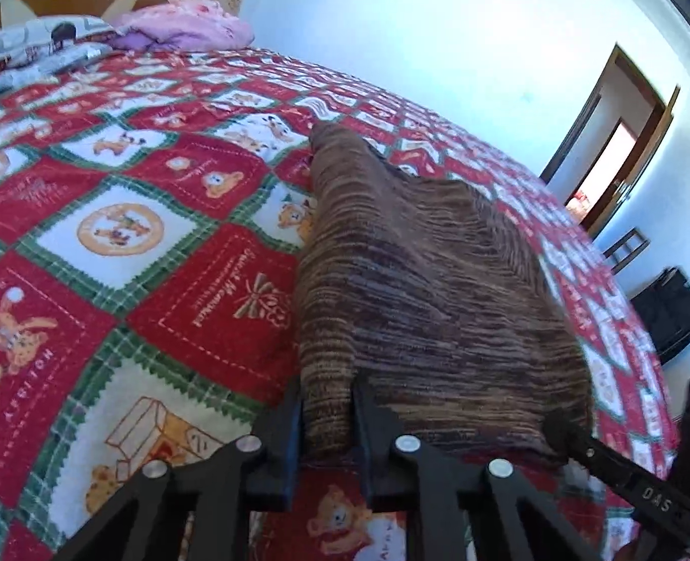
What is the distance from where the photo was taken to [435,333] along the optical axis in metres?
0.14

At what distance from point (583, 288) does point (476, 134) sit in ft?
6.65

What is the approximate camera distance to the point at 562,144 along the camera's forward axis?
1837 mm

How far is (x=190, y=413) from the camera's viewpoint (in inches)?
3.84

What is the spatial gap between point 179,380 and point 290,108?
0.45 meters

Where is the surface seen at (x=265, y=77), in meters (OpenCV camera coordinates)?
(-0.158, -0.438, 0.540)

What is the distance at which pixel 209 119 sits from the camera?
0.948ft

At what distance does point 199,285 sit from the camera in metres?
0.14

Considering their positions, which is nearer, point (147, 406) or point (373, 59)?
point (147, 406)

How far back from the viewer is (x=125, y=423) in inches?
3.21

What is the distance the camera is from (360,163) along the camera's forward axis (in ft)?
0.64

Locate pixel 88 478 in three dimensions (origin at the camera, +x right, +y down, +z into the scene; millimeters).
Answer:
(-87, 66, 60)

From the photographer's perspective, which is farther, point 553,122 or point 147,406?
point 553,122

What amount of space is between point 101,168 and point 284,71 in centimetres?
74.2

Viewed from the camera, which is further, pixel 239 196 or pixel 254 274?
pixel 239 196

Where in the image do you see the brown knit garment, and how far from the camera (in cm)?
(432, 276), 16.5 cm

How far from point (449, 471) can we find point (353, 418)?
38 millimetres

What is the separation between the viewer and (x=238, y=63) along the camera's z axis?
631mm
